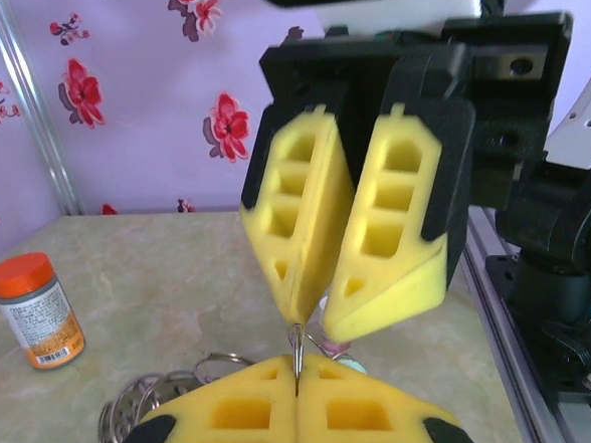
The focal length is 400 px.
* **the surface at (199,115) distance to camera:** 27 inches.
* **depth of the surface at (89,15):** 26 inches.
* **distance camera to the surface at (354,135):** 5 inches.
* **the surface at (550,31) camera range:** 4 inches.
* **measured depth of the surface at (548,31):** 4 inches.
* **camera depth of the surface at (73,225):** 28 inches.
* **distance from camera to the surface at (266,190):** 5 inches.
